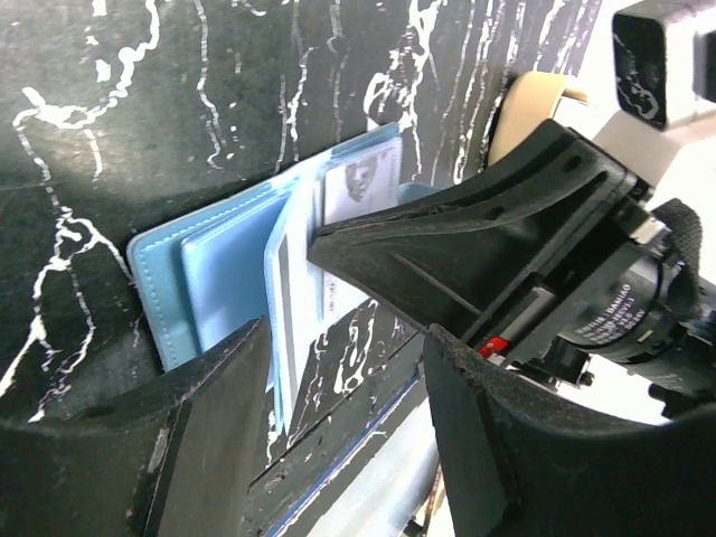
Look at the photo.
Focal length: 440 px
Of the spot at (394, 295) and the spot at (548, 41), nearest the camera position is the spot at (394, 295).
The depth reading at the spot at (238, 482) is 109 millimeters.
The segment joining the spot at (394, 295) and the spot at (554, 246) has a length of 70 millimeters.
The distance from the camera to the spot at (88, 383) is 136 millimeters.
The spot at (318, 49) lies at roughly 167 millimeters from the camera.
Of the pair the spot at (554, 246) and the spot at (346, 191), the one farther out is the spot at (346, 191).
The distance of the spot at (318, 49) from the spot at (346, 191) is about 62 millimeters.
